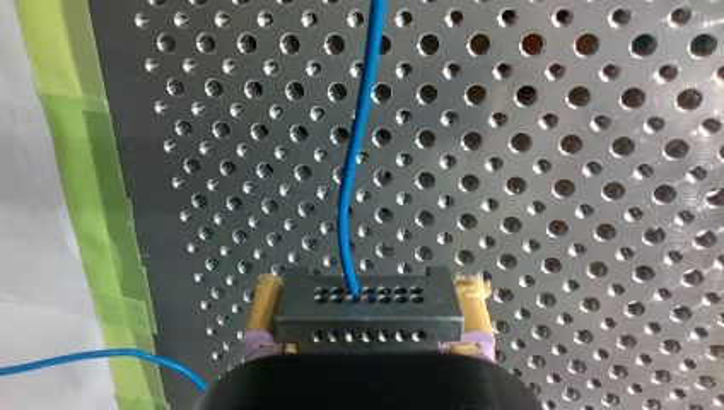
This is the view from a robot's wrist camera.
(1) Give me the range from the camera to the surface at 200,224.
A: 28.2 centimeters
B: 61.6 centimeters
Solution: A
(2) How far are the surface at 303,96 and the black connector block at pixel 371,308 from each other?
A: 8.5 centimeters
B: 14.1 centimeters
Solution: B
(3) which one closer to camera, the surface at 659,275 or the black connector block at pixel 371,308?
A: the black connector block at pixel 371,308
B: the surface at 659,275
Solution: A
(4) i need the depth for the surface at 41,74
A: 15.7 centimeters
B: 26.0 centimeters
Solution: B
